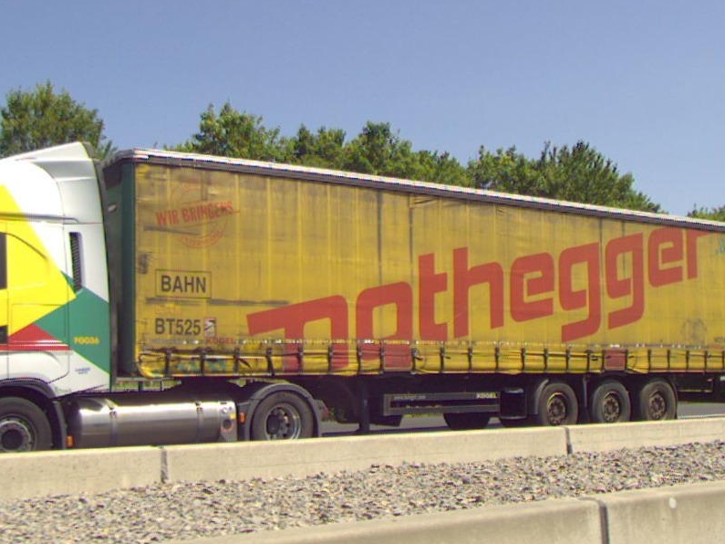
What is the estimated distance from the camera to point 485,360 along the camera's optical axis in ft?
48.7

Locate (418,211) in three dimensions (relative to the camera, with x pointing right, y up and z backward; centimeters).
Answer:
(83, 89, -1421)

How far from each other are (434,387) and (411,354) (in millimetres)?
1237

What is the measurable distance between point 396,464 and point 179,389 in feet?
20.0

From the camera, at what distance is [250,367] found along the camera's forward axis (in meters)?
12.1

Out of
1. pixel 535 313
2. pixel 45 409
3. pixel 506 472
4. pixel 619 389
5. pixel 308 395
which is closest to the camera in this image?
pixel 506 472

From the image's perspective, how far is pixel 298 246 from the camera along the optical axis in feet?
41.6

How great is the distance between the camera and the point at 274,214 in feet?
41.1

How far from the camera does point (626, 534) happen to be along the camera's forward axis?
3.77 meters

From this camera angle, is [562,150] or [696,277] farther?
[562,150]

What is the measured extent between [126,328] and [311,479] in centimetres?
648

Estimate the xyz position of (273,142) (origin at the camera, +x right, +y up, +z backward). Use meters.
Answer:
(-5.22, 7.11, -51.96)

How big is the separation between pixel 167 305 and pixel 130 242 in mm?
917

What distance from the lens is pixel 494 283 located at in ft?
49.6

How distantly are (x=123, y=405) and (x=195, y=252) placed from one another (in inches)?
86.1

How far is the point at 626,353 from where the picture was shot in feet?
55.9

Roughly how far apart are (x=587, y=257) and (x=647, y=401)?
3.07 metres

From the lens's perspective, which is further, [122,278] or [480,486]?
[122,278]

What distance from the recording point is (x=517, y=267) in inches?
607

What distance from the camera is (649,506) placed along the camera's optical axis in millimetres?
3908

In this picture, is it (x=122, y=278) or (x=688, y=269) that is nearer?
(x=122, y=278)

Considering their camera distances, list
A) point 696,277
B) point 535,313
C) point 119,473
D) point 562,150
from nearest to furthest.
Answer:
point 119,473 < point 535,313 < point 696,277 < point 562,150

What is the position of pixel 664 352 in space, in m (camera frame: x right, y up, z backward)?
(5.64, -1.49, -17.67)
